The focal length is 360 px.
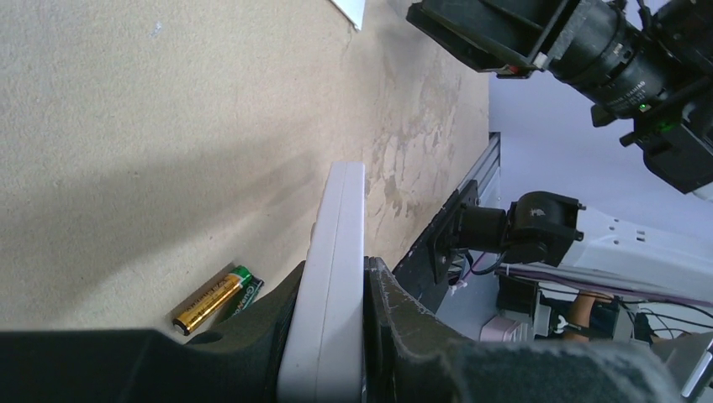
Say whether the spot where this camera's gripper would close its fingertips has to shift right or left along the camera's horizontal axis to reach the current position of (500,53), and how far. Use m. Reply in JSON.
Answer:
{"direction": "right", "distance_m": 0.105}

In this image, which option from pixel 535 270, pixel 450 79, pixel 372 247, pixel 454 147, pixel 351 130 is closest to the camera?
pixel 351 130

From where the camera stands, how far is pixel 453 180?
519mm

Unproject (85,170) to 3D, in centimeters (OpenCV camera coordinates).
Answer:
(-10.3, -1.3, 13.3)

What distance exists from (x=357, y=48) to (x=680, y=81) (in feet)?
0.800

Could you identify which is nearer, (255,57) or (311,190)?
(255,57)

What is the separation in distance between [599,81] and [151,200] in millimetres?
316

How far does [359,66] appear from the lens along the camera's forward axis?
0.924ft

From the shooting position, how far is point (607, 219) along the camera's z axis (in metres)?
0.422

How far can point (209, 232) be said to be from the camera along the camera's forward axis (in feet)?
0.594

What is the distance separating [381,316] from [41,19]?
0.474ft

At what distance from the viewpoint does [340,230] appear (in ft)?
0.435

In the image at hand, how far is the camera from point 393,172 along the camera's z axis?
0.351 m

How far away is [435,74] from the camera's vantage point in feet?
1.380

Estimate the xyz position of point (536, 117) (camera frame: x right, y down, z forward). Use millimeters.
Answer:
(327, -165, 677)

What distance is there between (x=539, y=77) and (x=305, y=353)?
2.302 ft

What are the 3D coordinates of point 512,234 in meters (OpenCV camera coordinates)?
(0.186, 0.037, 0.445)

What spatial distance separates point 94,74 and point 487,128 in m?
0.629

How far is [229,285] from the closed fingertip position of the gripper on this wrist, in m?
0.072

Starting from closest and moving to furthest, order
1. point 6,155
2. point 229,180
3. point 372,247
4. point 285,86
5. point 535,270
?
point 6,155
point 229,180
point 285,86
point 372,247
point 535,270

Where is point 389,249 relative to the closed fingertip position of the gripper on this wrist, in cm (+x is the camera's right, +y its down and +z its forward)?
(3.5, 2.1, 21.4)

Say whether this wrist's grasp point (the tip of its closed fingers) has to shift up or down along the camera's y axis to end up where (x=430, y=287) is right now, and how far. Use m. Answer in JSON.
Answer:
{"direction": "down", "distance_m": 0.080}

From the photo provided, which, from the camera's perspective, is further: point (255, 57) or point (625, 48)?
point (625, 48)

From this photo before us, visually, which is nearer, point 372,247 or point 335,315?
point 335,315

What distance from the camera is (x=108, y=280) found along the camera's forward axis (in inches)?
5.64

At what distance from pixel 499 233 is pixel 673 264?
0.586 ft

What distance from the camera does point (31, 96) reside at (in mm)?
118
